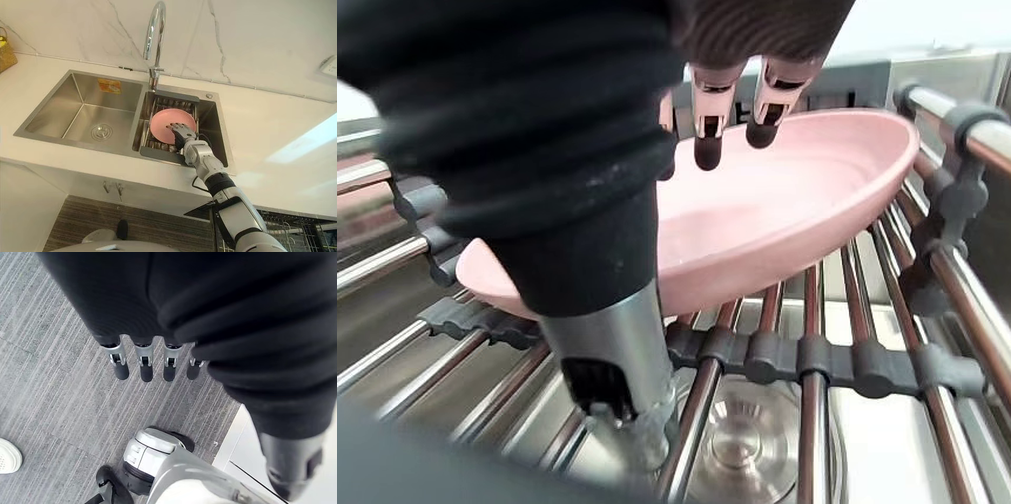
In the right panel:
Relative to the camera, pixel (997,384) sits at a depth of 6 cm.
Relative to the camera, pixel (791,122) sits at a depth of 22 cm.
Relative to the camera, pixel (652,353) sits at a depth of 7 cm.
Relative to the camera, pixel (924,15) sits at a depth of 33 cm.
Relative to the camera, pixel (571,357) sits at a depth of 6 cm.
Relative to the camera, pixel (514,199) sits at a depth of 5 cm.
